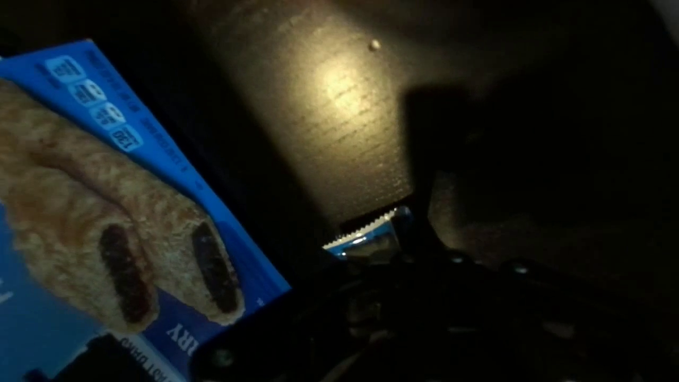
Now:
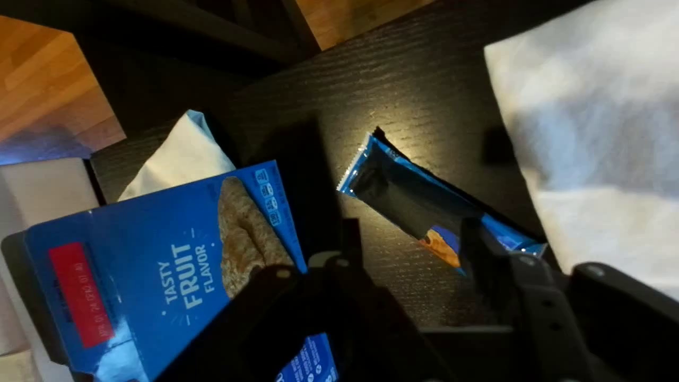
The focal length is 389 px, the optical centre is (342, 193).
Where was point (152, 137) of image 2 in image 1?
out of view
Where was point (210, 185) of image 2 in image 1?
out of view
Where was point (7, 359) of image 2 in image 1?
out of view
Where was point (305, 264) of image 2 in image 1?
[218, 198]
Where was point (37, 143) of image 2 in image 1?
out of view
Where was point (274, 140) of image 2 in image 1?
[75, 5]
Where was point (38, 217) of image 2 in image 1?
out of view
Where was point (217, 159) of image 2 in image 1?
out of view
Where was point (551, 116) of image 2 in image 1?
out of view
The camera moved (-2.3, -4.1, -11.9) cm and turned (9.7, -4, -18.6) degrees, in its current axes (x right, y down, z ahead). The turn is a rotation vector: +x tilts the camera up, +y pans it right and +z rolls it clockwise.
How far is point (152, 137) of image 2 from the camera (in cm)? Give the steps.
Same point in image 1: out of view, so can't triangulate
Depth by eye ≈ 37.7 cm
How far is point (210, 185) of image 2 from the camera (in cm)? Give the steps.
Same point in image 1: out of view, so can't triangulate
Depth by eye ≈ 25.2 cm
